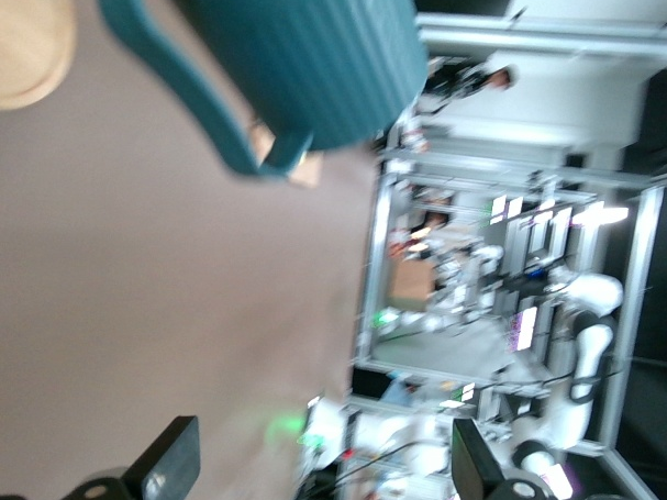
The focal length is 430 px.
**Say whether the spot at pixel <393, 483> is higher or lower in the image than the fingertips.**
Lower.

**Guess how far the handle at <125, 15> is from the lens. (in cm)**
12.2 centimetres.

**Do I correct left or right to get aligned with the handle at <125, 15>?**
Left.

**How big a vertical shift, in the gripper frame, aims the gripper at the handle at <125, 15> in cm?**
Up: 13.7 centimetres.

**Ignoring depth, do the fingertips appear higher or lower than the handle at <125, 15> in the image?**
Lower.

